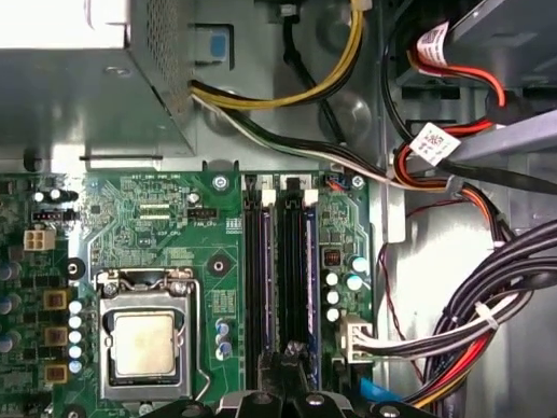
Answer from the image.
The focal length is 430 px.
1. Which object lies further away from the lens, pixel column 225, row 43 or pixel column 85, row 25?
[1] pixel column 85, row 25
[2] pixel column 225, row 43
[2]
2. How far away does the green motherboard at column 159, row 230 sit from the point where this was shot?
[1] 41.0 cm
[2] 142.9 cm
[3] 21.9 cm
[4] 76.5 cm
[3]
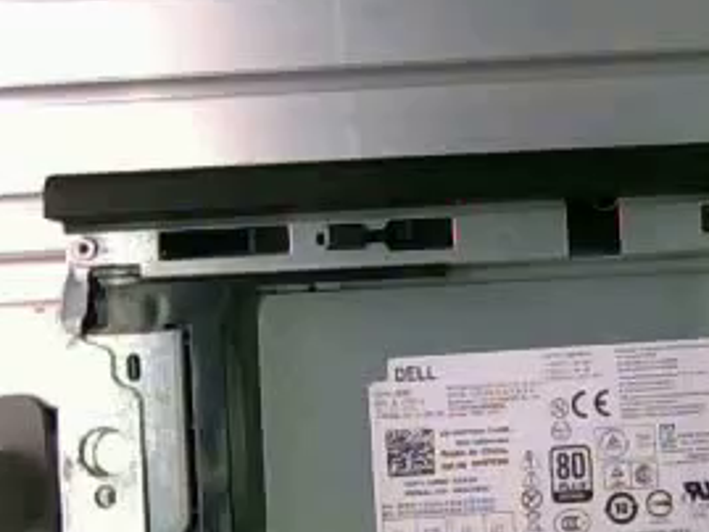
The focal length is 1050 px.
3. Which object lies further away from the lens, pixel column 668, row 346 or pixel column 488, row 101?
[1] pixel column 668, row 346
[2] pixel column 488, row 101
[2]
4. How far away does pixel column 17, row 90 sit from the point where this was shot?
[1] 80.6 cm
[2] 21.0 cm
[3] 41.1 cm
[3]
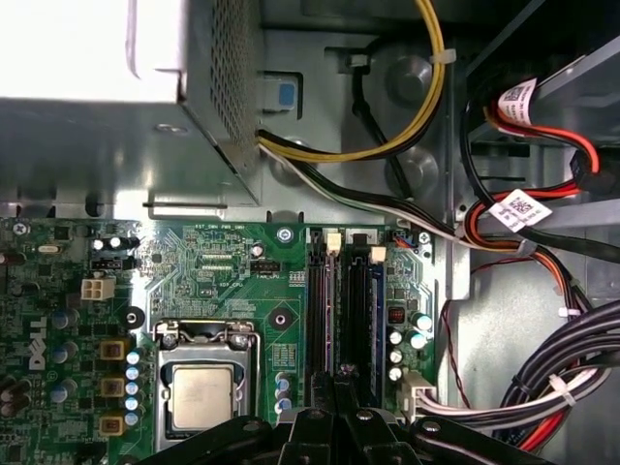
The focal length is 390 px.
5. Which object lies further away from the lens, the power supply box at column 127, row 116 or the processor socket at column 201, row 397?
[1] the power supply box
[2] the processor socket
[2]
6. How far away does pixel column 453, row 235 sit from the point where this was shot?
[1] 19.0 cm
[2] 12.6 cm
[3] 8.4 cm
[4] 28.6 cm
[1]
